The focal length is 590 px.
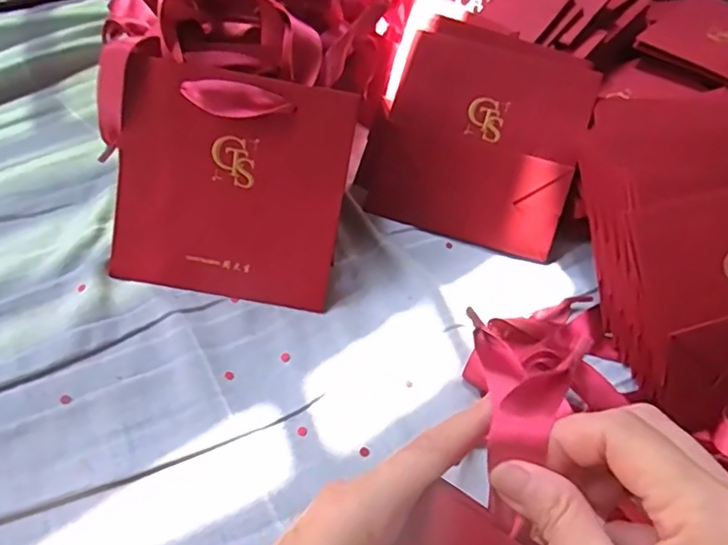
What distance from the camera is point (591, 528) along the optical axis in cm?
19.2

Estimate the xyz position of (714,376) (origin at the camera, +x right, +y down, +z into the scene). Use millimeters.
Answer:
(207, 62, 356)

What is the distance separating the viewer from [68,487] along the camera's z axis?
0.968 ft

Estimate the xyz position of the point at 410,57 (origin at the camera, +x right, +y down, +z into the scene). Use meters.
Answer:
(0.034, -0.161, 0.442)

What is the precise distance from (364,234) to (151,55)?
18.0 cm

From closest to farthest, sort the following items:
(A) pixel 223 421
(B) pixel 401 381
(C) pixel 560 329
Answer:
1. (A) pixel 223 421
2. (B) pixel 401 381
3. (C) pixel 560 329

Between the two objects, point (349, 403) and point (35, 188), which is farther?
point (35, 188)

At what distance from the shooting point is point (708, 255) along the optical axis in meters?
0.364

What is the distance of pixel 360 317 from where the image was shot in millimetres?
390

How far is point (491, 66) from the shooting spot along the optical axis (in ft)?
1.435

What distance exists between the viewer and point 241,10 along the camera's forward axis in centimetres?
39.5

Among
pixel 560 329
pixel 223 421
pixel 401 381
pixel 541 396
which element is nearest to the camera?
pixel 541 396

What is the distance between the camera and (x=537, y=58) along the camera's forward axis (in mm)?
436

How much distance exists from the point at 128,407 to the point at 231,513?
0.278 feet

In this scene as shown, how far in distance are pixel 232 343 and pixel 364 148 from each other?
192 mm

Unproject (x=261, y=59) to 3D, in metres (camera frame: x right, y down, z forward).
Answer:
(-0.064, -0.133, 0.366)

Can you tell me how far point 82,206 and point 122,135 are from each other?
0.081m

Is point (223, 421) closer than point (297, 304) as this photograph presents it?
Yes

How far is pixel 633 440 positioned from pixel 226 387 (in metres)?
0.227

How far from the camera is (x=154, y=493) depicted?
300mm

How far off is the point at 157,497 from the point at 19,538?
6.5 centimetres

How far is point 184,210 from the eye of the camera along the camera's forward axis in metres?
0.371

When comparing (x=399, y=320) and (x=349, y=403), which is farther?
(x=399, y=320)
